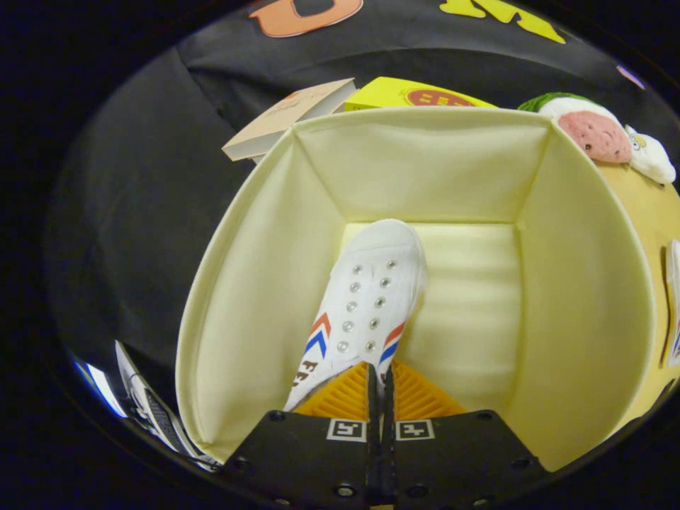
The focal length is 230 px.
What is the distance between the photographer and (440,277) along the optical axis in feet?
0.650

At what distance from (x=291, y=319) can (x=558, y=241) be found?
0.208m

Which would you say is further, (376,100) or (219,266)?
(376,100)

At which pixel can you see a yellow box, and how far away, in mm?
(408, 93), 259 mm

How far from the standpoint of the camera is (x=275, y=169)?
0.148 m

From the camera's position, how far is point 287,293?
16.9cm

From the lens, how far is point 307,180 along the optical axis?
0.597 feet

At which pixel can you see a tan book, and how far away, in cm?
(280, 117), 30.0 cm

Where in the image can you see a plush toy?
[596, 131]

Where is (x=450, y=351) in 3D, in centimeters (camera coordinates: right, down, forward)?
(9.0, 9.5, 16.1)

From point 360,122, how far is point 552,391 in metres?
0.246

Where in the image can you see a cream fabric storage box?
(245,283)

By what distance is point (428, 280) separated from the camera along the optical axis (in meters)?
0.202

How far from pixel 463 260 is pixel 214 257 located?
0.676 ft

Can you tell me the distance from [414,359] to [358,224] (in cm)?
16.6

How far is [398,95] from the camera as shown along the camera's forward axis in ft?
0.842

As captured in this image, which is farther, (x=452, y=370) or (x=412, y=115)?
(x=452, y=370)

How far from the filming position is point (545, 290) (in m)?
0.118

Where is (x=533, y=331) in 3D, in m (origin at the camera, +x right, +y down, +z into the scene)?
(0.153, 0.073, 0.124)

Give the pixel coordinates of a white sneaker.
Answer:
[365, 297]

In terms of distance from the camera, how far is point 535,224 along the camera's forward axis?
137mm
